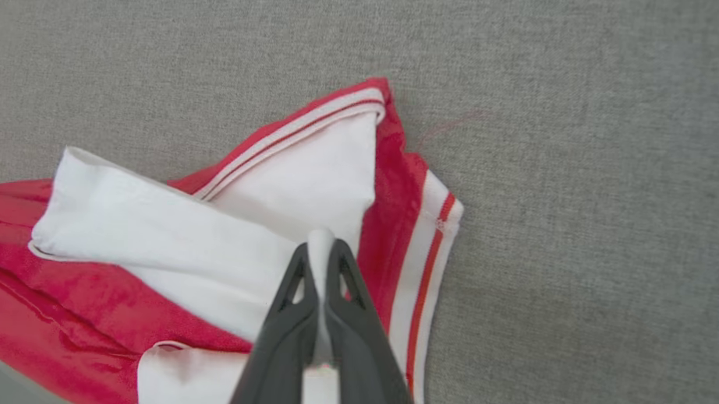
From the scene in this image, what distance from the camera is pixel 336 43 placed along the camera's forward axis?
178mm

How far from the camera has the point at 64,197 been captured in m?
0.126

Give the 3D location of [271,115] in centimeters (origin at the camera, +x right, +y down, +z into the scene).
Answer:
(-4.3, -4.2, 18.3)

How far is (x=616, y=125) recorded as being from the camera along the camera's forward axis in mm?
147

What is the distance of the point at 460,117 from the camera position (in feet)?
0.528

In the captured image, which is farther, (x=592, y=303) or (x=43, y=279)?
(x=43, y=279)

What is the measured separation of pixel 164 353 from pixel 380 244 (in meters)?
0.119

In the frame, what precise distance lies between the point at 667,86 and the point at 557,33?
42 millimetres

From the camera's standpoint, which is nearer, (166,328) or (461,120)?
(461,120)

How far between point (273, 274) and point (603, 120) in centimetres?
13.0

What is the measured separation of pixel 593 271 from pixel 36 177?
1.055 ft

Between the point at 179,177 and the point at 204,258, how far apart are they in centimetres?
9.3

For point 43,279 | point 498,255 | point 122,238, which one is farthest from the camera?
point 43,279

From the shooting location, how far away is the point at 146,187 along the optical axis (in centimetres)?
12.6

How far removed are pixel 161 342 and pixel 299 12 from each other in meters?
0.184

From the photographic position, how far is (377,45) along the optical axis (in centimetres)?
17.3

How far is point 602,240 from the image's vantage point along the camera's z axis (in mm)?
145

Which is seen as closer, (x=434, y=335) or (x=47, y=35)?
(x=434, y=335)

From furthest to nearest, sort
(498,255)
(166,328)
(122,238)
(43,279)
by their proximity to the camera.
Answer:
1. (43,279)
2. (166,328)
3. (498,255)
4. (122,238)

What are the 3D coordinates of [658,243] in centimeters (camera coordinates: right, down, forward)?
(10.3, 1.5, 14.1)

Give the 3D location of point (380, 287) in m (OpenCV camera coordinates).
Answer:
(0.008, 0.035, 0.157)

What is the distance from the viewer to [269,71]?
0.614 feet

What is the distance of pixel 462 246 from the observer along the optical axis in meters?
0.157
